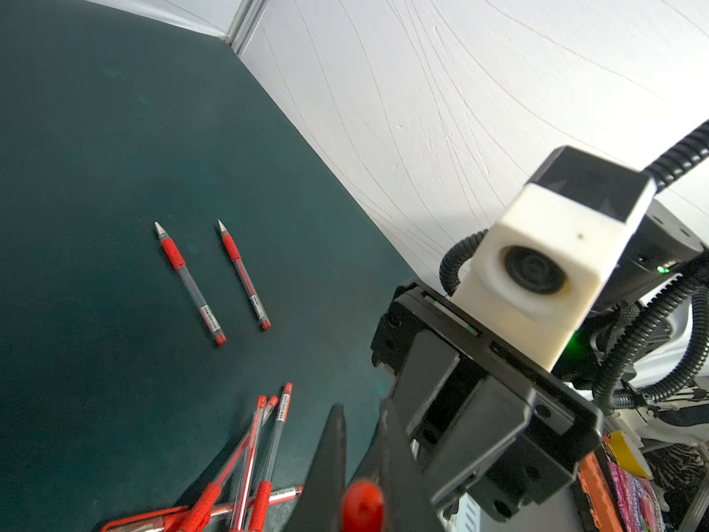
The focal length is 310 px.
[INFO] fingertip distance (the red cap at <364, 500>) (centimetres): 3.0
[INFO] left or right from the gripper to the pen at <169, 247>: left
[INFO] the pen at <169, 247> forward separation from fingertips along the approach axis (centimetres): 21.2
